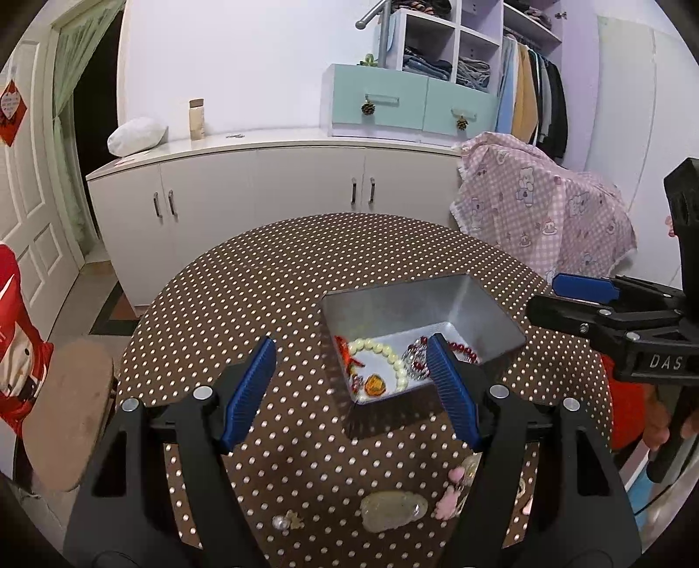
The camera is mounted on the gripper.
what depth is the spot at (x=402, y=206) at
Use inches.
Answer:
~40.4 inches
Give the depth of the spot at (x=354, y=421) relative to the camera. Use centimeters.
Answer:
~14.4 centimeters
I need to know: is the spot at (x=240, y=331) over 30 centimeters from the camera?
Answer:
no
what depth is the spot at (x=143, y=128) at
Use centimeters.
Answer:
~82.1 centimeters
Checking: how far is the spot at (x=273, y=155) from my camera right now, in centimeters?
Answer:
~82.0 centimeters
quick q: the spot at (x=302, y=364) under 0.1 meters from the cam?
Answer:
no
